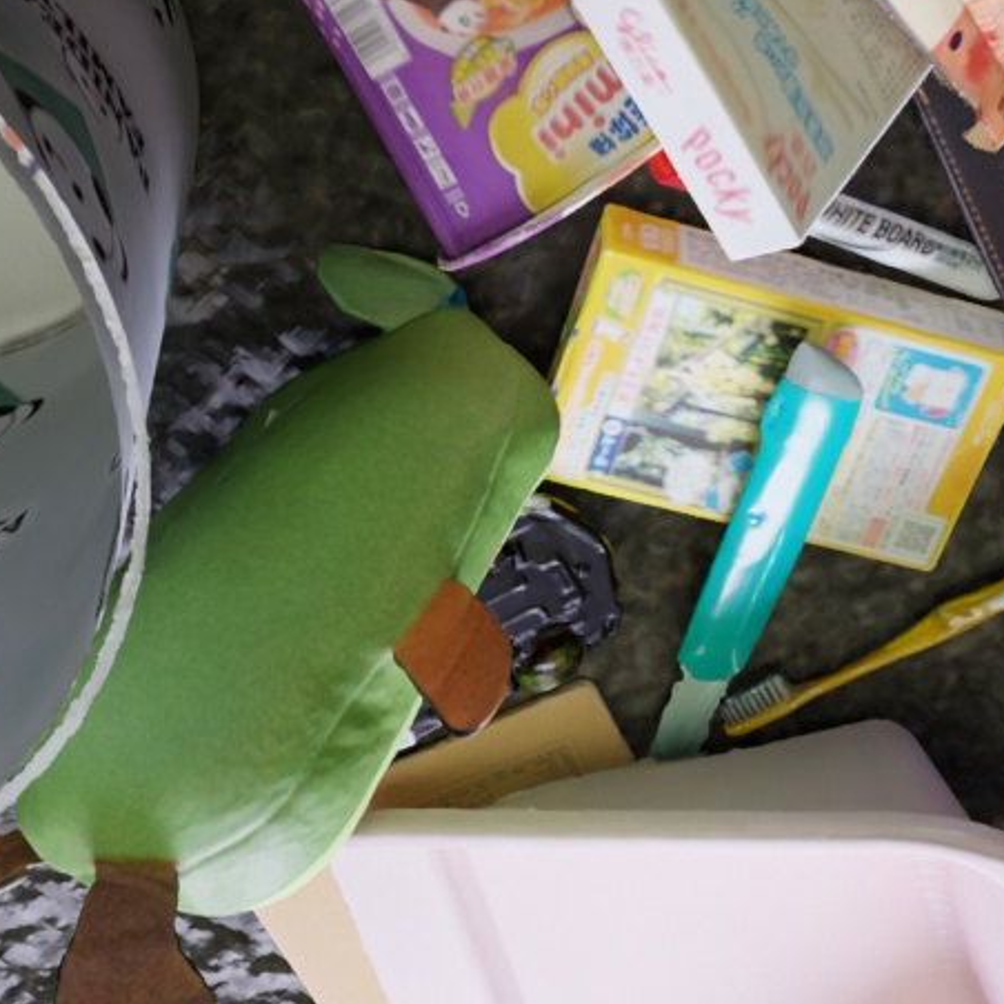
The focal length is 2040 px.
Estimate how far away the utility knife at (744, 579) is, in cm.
65.8
